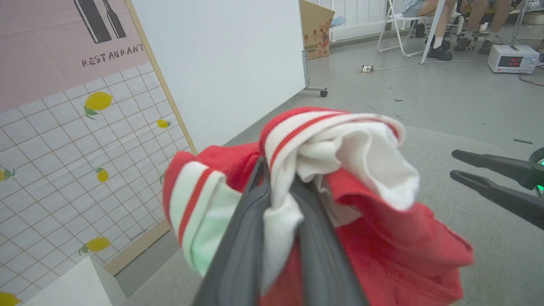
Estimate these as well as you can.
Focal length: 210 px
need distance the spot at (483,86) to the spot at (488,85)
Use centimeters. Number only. 4.5
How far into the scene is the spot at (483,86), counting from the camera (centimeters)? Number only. 160.8
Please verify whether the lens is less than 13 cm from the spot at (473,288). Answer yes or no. No.
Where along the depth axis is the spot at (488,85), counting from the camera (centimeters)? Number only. 160.5
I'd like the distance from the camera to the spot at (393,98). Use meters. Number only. 1.655
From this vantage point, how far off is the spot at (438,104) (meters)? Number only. 1.479
